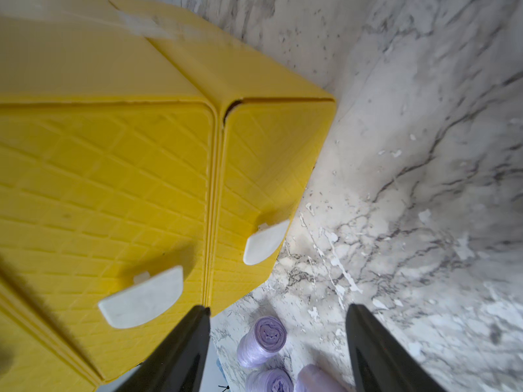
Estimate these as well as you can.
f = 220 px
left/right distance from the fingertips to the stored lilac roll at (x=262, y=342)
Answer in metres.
0.01 metres left

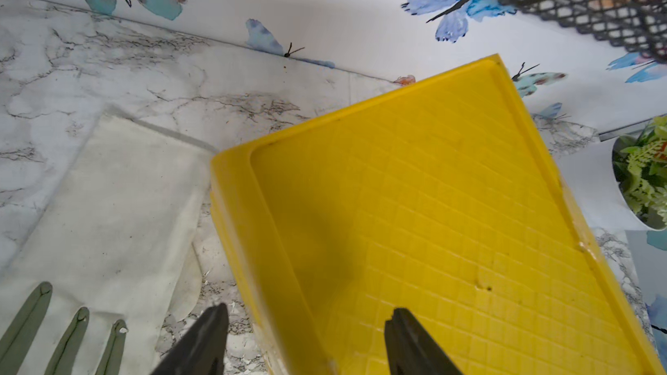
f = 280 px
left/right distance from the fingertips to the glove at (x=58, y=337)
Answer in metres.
0.21 metres left

